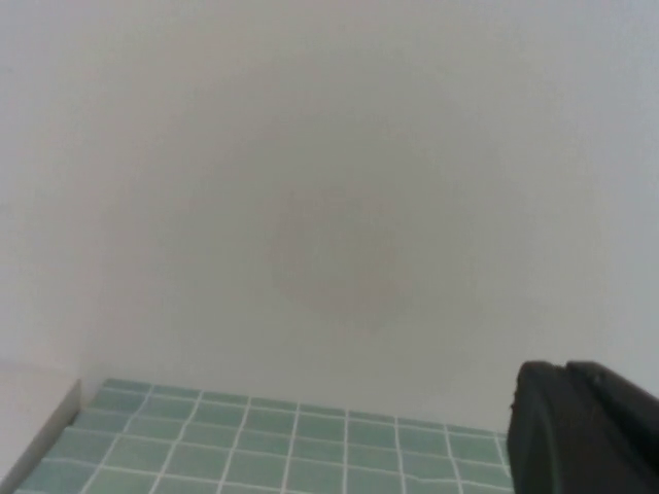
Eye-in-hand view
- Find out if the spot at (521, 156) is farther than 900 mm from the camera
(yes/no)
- No
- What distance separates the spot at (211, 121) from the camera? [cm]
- 51.8 cm
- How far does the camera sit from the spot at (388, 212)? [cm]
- 53.2 cm
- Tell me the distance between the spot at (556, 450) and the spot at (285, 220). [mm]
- 467 mm
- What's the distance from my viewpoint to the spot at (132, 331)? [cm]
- 59.5 cm
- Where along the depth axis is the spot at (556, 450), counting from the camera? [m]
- 0.083 m
